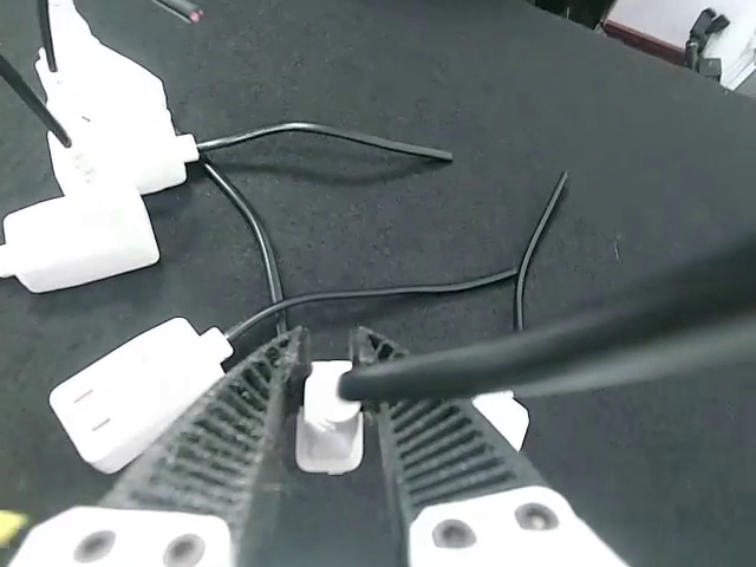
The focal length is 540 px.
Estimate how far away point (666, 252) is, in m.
0.259
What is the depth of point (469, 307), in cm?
22.8
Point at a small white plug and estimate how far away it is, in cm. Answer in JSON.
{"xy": [328, 419], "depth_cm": 11.5}
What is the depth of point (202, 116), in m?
0.261
